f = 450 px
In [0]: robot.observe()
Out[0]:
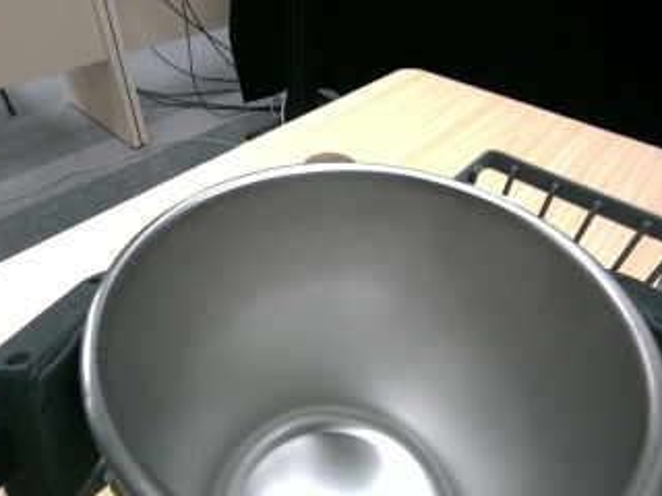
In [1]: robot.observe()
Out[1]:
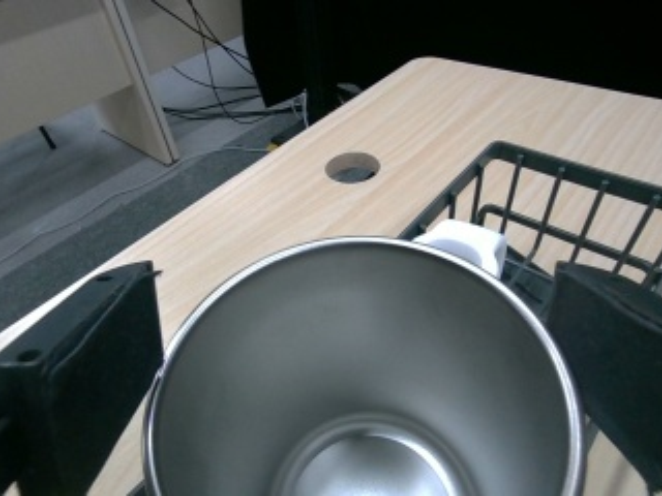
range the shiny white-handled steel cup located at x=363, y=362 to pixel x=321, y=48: 144 cm
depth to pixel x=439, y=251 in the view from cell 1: 10 cm
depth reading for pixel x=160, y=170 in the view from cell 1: 168 cm
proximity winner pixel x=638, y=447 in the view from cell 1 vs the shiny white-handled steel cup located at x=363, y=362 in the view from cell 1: pixel x=638, y=447 in the view from cell 1
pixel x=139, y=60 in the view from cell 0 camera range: 213 cm
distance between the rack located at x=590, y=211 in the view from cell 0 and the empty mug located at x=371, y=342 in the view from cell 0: 15 cm
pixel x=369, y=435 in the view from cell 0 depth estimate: 11 cm
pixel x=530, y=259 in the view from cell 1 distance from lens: 25 cm
